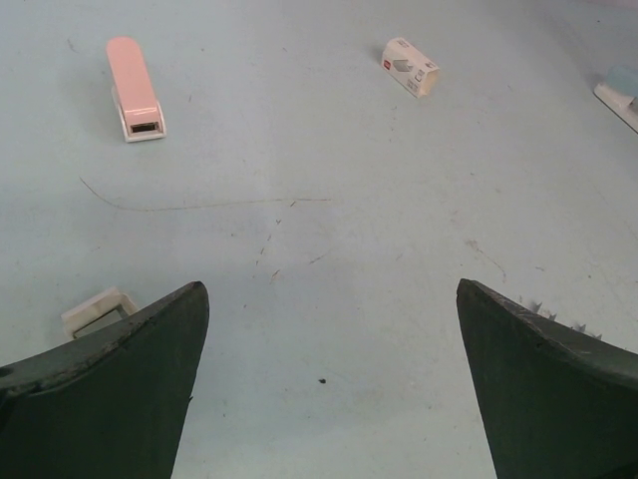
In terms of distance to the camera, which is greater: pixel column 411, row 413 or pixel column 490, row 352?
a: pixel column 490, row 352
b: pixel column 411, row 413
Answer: b
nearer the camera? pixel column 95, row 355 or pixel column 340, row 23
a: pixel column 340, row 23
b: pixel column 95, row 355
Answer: b
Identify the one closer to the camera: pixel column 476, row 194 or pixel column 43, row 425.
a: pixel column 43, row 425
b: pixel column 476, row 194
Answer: a
